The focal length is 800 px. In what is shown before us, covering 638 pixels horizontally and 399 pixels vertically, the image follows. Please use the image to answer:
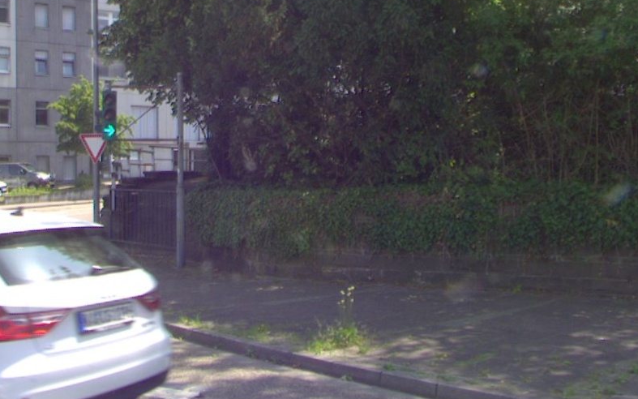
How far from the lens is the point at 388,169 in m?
12.9

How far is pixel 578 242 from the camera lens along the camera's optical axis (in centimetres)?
1074

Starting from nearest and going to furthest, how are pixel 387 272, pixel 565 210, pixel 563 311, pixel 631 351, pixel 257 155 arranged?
pixel 631 351, pixel 563 311, pixel 565 210, pixel 387 272, pixel 257 155

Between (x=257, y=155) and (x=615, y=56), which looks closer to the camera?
(x=615, y=56)

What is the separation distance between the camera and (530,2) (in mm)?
11247

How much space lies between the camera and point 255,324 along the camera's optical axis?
8.44 m

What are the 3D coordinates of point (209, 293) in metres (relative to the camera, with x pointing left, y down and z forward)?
(1.52, 1.26, 10.94)

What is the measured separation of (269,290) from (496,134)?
3844 mm

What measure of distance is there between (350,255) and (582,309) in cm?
336

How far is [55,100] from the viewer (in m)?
52.4

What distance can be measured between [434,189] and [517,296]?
189cm

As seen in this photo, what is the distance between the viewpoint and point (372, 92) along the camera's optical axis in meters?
12.3

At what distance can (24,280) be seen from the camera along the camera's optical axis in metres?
4.07

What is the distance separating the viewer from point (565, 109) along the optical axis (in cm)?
1103

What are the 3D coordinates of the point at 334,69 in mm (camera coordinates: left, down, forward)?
(-182, -1744, 11281)

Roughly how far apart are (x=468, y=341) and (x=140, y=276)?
4.05 meters

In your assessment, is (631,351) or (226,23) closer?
(631,351)

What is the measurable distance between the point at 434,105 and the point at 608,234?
267 centimetres

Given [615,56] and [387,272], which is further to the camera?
[387,272]

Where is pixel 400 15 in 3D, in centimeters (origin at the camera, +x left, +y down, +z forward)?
(-100, -227, 1051)

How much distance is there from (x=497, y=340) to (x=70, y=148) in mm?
42927

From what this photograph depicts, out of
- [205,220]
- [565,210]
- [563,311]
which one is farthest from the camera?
[205,220]

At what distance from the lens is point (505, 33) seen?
1088 cm
